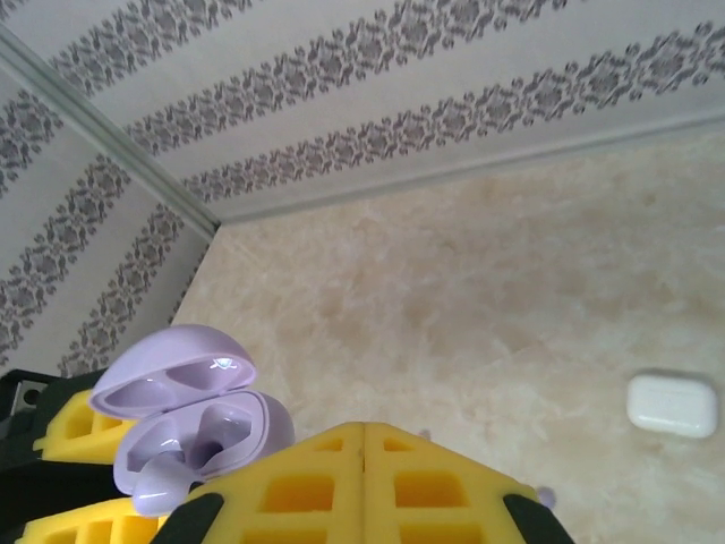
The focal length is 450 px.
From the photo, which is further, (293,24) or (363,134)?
(363,134)

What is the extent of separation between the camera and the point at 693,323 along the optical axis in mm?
385

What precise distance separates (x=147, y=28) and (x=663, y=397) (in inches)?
28.44

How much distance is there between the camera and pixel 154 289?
0.850 metres

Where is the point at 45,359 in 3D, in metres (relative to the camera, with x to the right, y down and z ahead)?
(-0.494, 0.129, 0.687)

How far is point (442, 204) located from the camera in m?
0.623

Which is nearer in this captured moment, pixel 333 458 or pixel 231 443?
pixel 333 458

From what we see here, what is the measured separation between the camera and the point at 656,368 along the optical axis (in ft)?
1.248

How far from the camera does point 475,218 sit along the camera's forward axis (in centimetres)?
57.8

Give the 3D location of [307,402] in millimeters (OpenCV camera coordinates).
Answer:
(-68, 155, 547)

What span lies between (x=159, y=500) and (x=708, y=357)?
427mm

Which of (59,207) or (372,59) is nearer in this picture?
(372,59)

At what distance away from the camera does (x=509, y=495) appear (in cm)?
6.3

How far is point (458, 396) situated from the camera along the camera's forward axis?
0.455 metres

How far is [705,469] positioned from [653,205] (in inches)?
10.32

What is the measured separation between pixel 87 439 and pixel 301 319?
19.83 inches

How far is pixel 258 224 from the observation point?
32.83 inches
